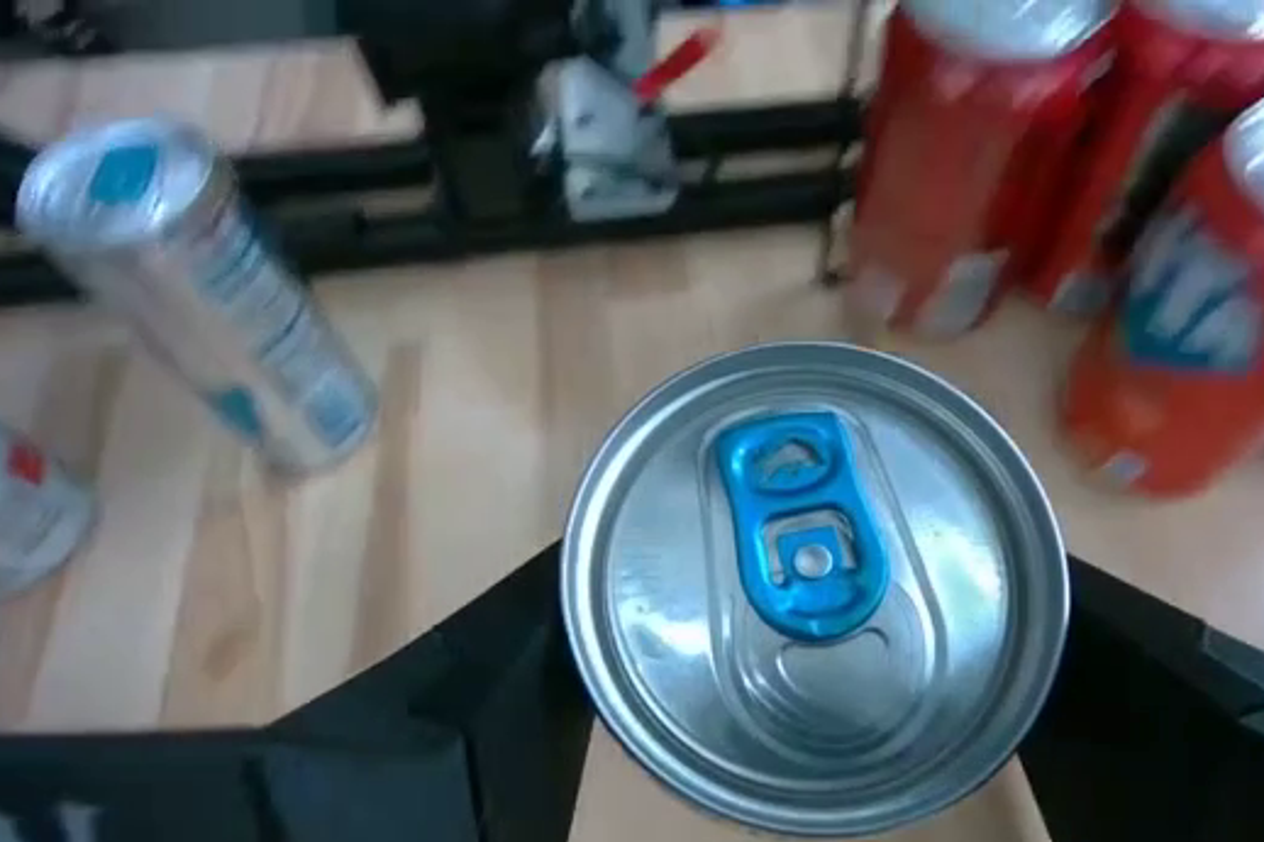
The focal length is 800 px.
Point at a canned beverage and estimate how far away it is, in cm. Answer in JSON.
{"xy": [135, 215], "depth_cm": 22.1}
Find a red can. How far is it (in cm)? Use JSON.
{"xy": [1209, 50], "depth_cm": 21.6}
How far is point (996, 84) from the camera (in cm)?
21.4
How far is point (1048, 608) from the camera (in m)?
0.08
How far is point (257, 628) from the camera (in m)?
0.30
